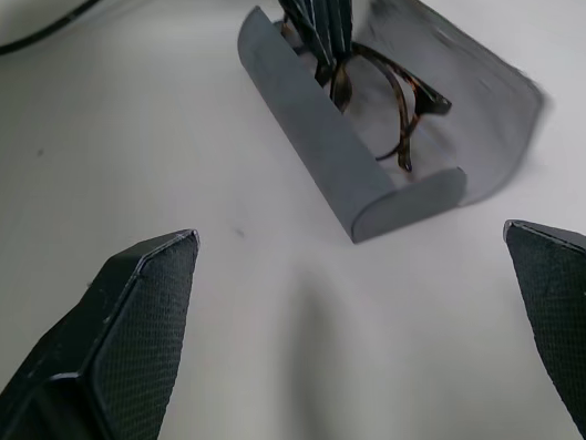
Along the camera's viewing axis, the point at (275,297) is 170 mm out.
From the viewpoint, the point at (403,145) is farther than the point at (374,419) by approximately 83 mm.
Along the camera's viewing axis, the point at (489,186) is 209 mm out.
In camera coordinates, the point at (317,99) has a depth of 204 mm.
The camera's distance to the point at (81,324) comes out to 63 mm.
